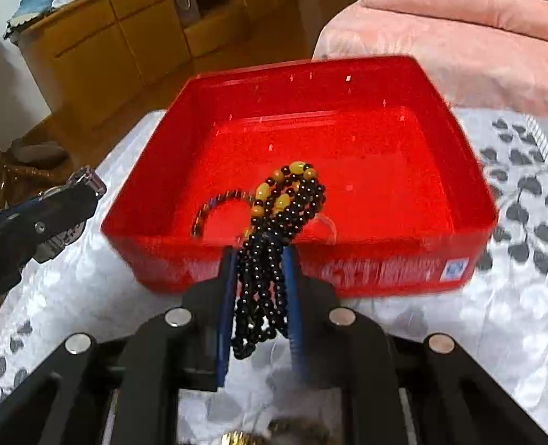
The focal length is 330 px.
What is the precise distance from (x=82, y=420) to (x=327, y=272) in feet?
0.497

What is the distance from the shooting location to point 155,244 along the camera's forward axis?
18.4cm

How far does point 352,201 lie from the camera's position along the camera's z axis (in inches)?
10.52

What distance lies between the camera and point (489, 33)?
55.7cm

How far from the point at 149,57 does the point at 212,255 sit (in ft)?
5.450

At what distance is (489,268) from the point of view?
7.85 inches

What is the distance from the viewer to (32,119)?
1415 mm

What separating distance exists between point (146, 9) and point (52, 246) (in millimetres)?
1682

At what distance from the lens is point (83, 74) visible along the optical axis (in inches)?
47.44

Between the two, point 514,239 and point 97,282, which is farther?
point 97,282

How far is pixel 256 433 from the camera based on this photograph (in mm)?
165

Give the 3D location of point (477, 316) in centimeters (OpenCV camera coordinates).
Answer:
(13.4, 6.7, 18.1)

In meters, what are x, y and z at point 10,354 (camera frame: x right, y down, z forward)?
(-0.233, 0.132, 0.207)

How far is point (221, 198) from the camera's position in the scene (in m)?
0.288

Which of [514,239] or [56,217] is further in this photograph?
[514,239]

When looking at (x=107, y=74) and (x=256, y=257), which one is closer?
(x=256, y=257)

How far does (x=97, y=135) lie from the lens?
1.409 m

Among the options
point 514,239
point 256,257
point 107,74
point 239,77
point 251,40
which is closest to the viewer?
point 256,257

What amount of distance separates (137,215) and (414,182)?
0.759 ft

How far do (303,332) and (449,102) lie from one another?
0.681 m

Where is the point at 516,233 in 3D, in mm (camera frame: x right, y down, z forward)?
(193, 16, 209)

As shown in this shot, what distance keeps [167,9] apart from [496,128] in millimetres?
1728

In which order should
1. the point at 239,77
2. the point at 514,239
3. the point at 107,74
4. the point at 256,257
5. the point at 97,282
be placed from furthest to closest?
the point at 107,74 → the point at 239,77 → the point at 97,282 → the point at 514,239 → the point at 256,257
